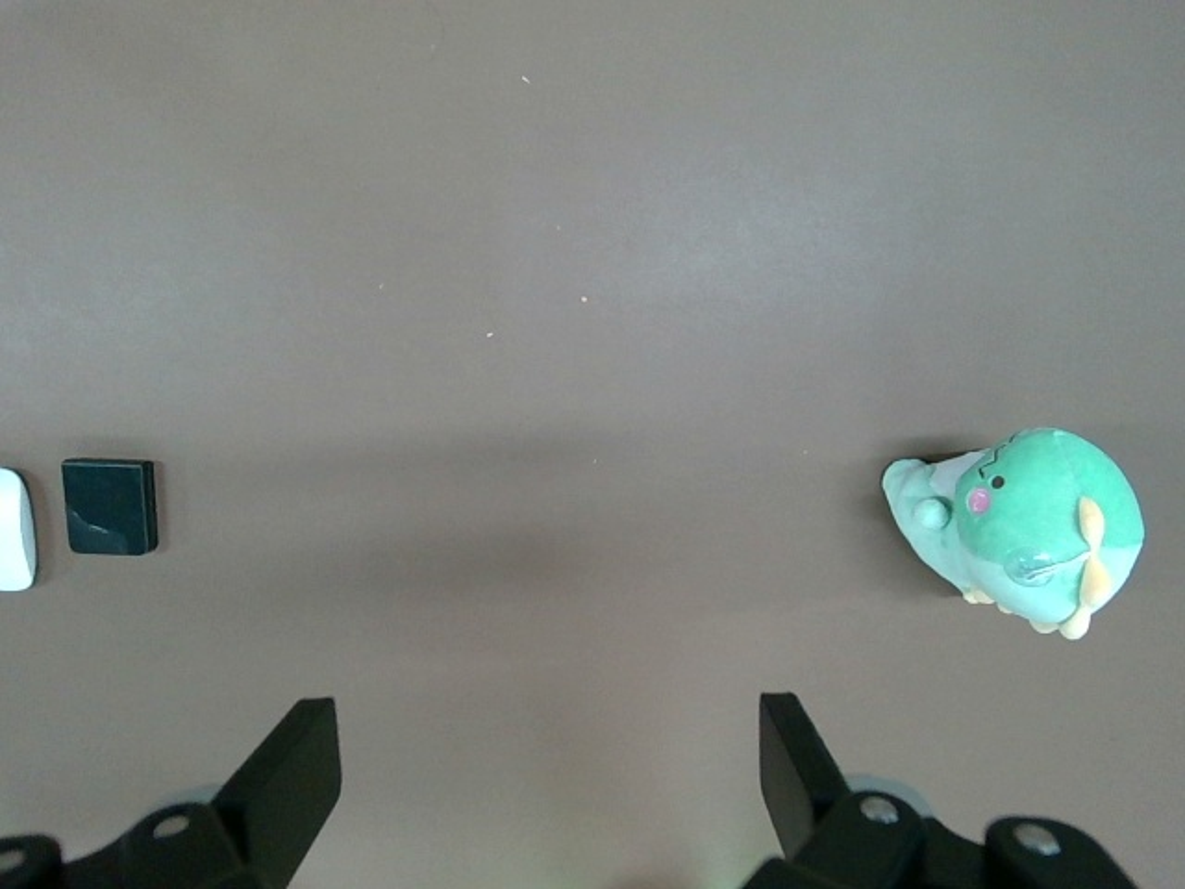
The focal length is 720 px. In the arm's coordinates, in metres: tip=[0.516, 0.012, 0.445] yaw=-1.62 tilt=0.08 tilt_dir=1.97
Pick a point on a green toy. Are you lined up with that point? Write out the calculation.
Green toy: at (1030, 523)
Going straight down, the gripper lands at: (615, 439)
Error right in the image ≈ 0.259 m
Error up in the image ≈ -0.029 m
Image right, in the arm's axes = (cos(yaw), sin(yaw)) = (cos(-1.62), sin(-1.62)) = (-0.049, -0.999)
Image up, in the arm's axes = (-sin(yaw), cos(yaw)) = (0.999, -0.049)
Move = error right · image right + error up · image up = 0.259 · (-0.049, -0.999) + (-0.029) · (0.999, -0.049) = (-0.042, -0.257) m
Target = tip + move = (0.516, 0.012) + (-0.042, -0.257) = (0.474, -0.245) m
Length of the move = √((-0.042)² + (-0.257)²) = 0.260 m
Lined up (within 0.02 m)? 0.260 ≥ 0.02, so no
